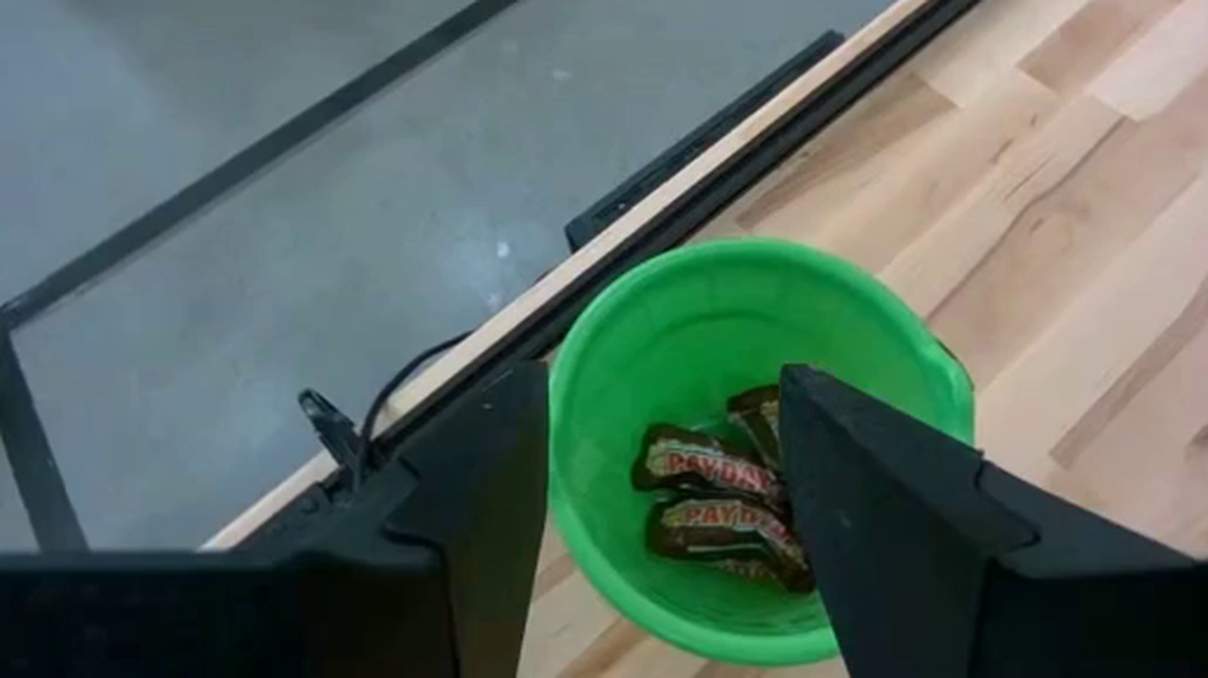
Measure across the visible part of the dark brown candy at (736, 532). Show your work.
Real size ≈ 3.2 cm
Endpoints: (728, 564), (745, 500)
Size in pixels = √((745 - 728)² + (564 - 500)²) = 66 px
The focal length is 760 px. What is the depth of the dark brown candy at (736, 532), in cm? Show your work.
Distance from the camera = focal length · real size / size in pixels = 760 · 3.2 / 66 = 36.8 cm
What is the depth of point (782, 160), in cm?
50.7
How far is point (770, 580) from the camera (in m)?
0.367
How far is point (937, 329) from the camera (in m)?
0.445
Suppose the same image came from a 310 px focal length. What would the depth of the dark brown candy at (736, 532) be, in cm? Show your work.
Distance from the camera = focal length · real size / size in pixels = 310 · 3.2 / 66 = 15.0 cm
